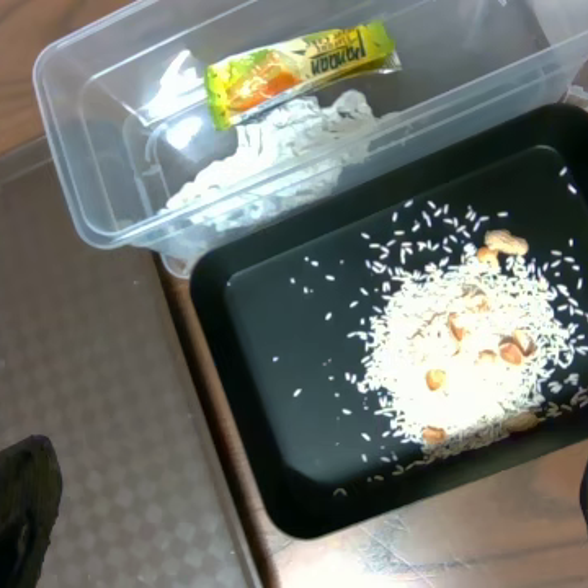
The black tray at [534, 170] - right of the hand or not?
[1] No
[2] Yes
2
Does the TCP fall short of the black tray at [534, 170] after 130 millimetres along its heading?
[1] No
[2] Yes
2
